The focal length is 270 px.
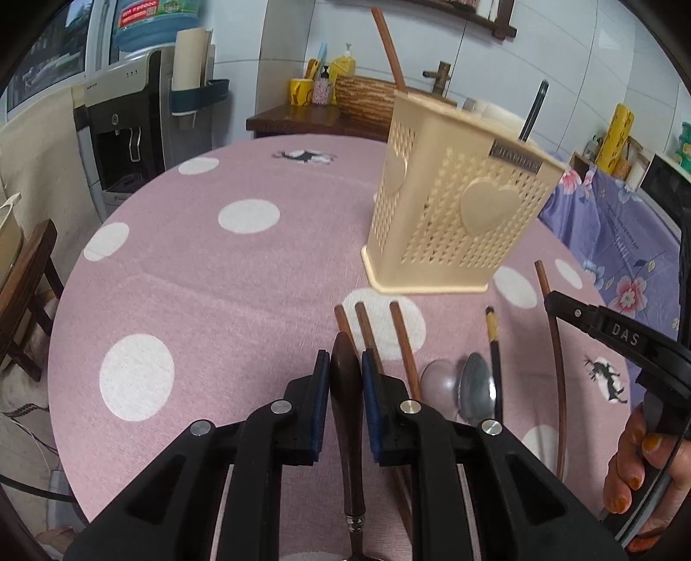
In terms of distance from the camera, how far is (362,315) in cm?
20.4

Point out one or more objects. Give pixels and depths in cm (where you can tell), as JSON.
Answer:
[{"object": "white tiled wall", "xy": [539, 56]}, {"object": "dark wooden sideboard", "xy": [302, 118], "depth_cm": 63.1}, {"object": "round table", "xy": [207, 275], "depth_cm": 20.8}, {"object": "water dispenser", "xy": [125, 124]}, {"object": "dark wooden-handled utensil", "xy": [346, 389], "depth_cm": 11.2}]

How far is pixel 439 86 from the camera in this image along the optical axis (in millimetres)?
730

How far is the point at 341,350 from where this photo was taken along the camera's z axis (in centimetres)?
12.4

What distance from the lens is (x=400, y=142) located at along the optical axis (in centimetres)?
15.7

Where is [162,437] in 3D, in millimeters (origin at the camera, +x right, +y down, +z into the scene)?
(-114, 92, 116)

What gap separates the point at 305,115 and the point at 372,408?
810mm

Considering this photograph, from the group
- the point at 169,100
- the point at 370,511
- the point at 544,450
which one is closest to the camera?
the point at 370,511

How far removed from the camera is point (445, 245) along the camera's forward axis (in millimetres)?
196

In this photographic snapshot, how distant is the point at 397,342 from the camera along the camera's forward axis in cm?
19.6

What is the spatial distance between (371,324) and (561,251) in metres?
0.442

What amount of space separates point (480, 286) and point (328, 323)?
0.537ft

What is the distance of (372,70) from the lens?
30.76 inches

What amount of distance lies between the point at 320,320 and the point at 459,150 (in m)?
0.152

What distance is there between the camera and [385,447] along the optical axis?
0.062 meters

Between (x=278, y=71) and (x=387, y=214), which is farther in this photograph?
(x=278, y=71)

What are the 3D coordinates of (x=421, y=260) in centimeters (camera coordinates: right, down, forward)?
(6.1, -2.4, 20.9)

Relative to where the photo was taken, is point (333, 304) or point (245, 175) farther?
point (245, 175)
